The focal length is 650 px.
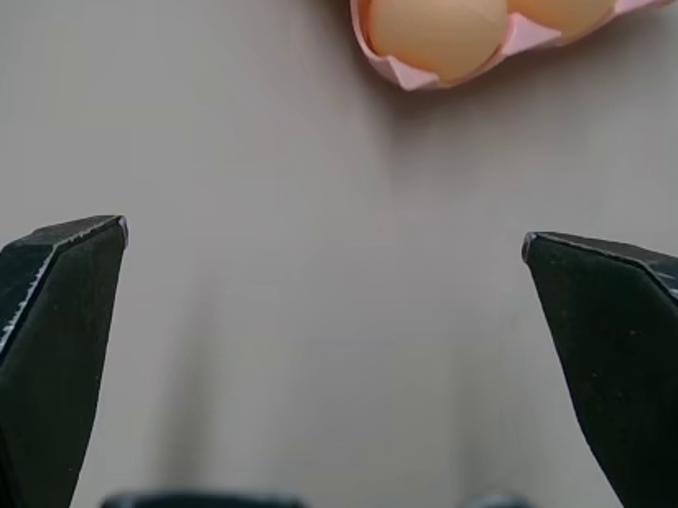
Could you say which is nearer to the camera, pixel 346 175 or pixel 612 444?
pixel 612 444

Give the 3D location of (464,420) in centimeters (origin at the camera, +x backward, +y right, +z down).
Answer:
(-17.4, 3.2, 4.3)

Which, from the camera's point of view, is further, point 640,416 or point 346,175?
point 346,175

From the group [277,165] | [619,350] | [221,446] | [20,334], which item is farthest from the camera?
[277,165]

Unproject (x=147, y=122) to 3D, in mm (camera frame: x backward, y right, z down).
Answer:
(-192, -59, -40)

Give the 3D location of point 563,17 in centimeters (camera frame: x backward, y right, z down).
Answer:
(-20.3, 7.0, -7.4)

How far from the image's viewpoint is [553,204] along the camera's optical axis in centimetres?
20.9

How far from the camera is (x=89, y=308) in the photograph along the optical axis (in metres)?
0.082

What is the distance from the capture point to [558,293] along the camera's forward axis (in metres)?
0.097

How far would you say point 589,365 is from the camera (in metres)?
0.090

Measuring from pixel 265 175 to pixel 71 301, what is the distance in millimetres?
124

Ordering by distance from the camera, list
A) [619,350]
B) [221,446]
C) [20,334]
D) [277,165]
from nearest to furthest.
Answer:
[20,334] → [619,350] → [221,446] → [277,165]

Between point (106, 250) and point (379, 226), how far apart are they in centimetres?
11.4

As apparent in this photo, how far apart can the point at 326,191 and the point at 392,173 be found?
0.023 m

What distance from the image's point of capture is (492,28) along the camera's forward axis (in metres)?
0.190

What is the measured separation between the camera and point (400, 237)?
19.4cm

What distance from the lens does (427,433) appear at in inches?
6.76

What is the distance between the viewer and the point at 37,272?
6.8 centimetres

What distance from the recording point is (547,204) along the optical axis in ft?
0.686

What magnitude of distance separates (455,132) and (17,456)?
0.180 metres

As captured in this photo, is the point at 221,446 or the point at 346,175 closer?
the point at 221,446

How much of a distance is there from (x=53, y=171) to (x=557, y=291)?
5.66 inches

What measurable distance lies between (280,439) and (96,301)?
0.090 m
